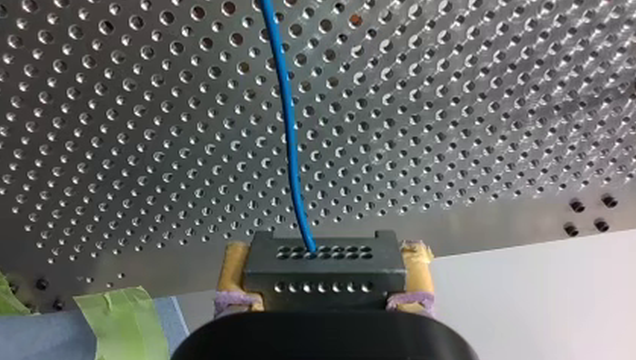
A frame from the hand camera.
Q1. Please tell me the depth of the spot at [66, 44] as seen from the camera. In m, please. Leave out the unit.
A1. 0.304

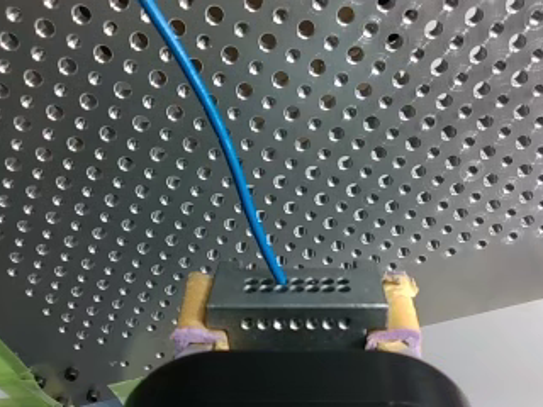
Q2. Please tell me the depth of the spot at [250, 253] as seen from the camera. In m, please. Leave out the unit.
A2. 0.336

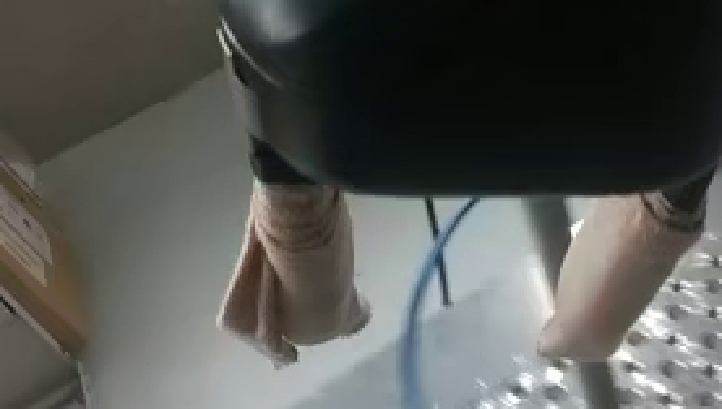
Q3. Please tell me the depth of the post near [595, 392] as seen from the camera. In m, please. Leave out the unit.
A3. 0.239

